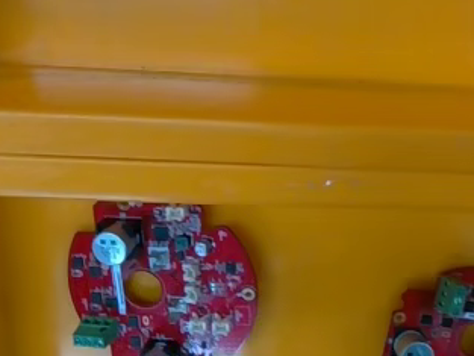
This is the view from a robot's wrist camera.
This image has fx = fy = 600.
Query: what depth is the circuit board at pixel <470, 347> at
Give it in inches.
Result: I'd estimate 11.8 inches.
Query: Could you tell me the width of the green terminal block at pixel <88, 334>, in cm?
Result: Probably around 1.9 centimetres.
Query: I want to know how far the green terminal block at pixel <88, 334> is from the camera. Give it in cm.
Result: Looks like 27.3 centimetres.
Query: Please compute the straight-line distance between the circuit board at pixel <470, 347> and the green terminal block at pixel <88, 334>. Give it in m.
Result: Straight line: 0.185 metres.
